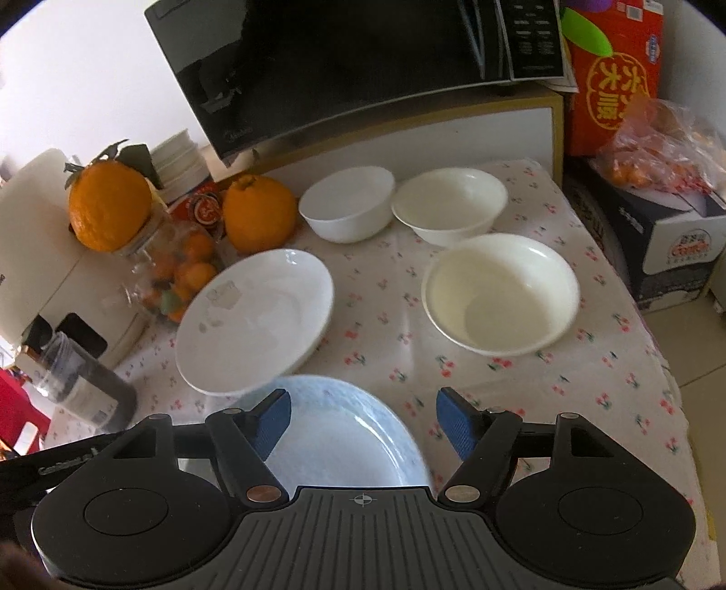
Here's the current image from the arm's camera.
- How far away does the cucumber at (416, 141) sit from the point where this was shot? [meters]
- I can't spot any cucumber.
- Could you estimate how far the spot at (240, 328) is from the camera? [meters]
- The spot at (240, 328) sits about 0.334 m away.
- Need depth of the microwave at (363, 59) from the camera. [meters]
- It's about 0.290 m away.
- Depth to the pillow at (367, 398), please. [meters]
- I can't answer that: there isn't a pillow in the photo.
- Locate a pale blue patterned plate and estimate the distance from the camera (meters).
- (344, 435), 0.226 m
- I'd like the distance from the camera to the spot at (473, 205). [meters]
- That's 0.331 m.
